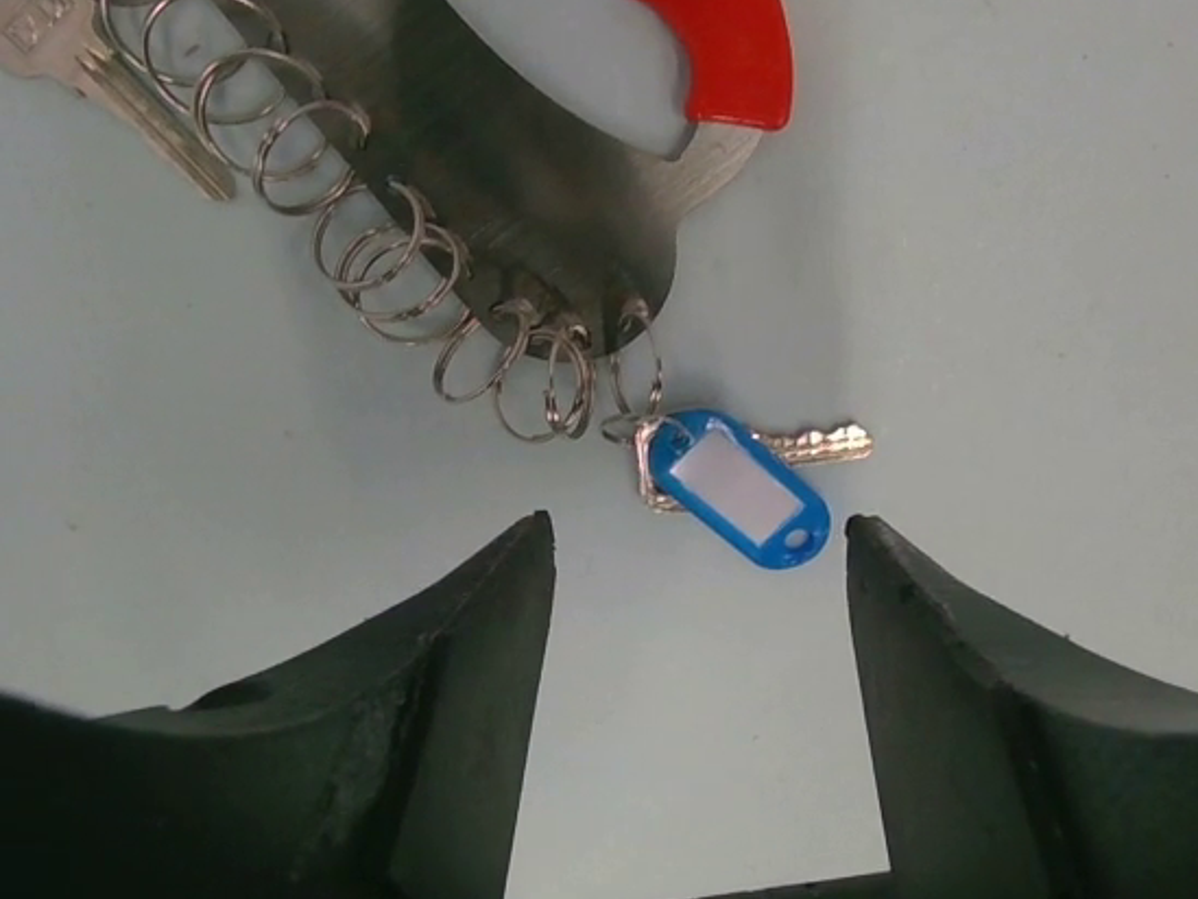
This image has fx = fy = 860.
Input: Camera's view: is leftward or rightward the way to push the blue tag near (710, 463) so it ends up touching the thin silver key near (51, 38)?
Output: leftward
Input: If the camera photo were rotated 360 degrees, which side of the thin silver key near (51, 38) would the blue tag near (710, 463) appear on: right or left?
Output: right
